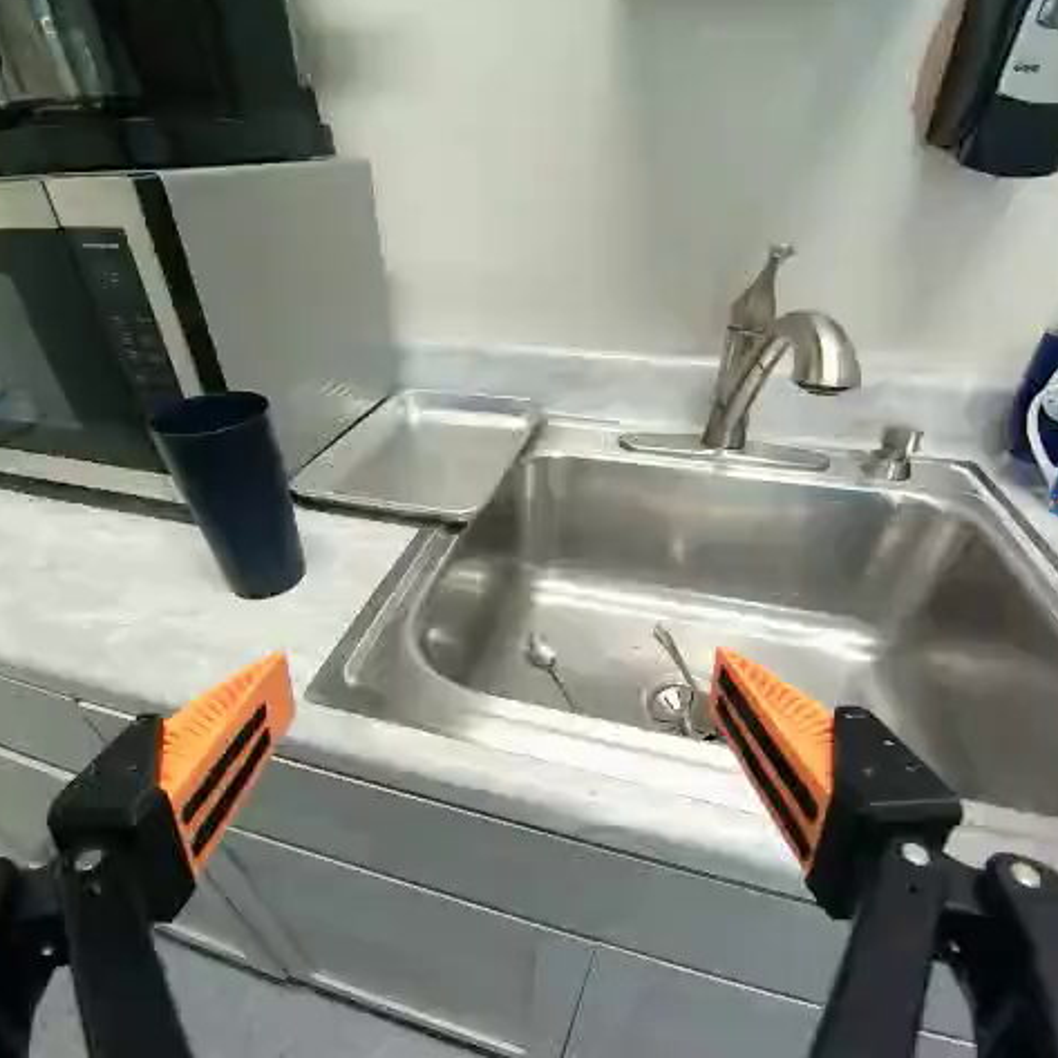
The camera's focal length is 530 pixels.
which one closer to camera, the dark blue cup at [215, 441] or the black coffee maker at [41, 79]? The dark blue cup.
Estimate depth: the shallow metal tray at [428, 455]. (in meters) About 0.71m.
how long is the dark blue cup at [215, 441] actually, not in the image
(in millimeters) About 180mm.
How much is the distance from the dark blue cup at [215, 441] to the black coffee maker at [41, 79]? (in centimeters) About 44cm.
